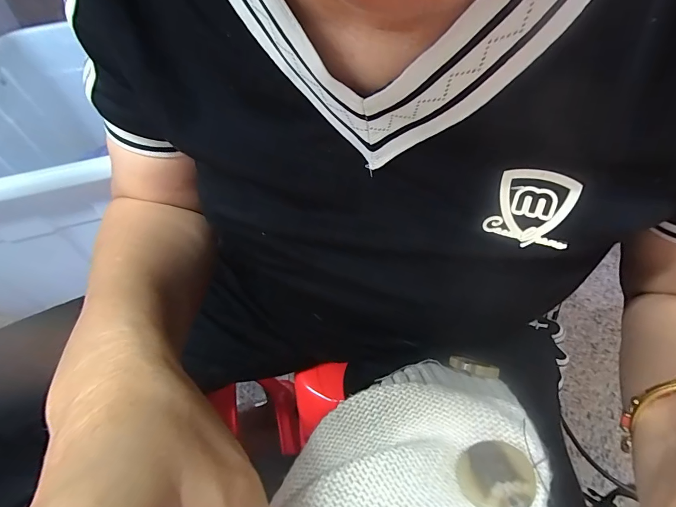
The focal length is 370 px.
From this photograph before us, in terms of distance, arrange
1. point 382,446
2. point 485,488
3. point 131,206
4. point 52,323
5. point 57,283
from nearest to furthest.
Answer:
point 485,488
point 382,446
point 131,206
point 52,323
point 57,283

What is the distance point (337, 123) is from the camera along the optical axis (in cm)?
18.2

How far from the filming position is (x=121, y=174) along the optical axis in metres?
0.275

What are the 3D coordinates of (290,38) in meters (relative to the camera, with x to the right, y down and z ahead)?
(-0.020, -0.093, 0.153)

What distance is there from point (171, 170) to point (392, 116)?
0.575 feet

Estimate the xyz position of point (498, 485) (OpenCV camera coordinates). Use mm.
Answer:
(58, 83, 134)

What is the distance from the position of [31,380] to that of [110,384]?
1.131ft

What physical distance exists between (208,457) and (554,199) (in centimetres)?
17.1

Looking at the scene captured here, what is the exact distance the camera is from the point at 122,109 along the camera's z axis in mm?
224

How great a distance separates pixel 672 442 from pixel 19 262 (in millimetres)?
1095

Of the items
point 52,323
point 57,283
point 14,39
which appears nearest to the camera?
point 52,323

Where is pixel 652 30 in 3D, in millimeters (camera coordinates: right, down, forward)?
(105, -75, 115)

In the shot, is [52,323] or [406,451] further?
[52,323]

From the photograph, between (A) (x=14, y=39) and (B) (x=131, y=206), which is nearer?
(B) (x=131, y=206)

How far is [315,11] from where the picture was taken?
5.97 inches

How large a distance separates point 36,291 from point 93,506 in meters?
1.091

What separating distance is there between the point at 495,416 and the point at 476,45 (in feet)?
0.483

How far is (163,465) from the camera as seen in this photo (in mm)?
110

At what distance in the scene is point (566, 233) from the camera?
0.167m

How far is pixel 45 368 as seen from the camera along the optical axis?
394 millimetres

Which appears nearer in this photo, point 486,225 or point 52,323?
point 486,225

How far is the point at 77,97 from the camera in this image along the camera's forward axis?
1.317 m

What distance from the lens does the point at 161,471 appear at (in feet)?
0.357
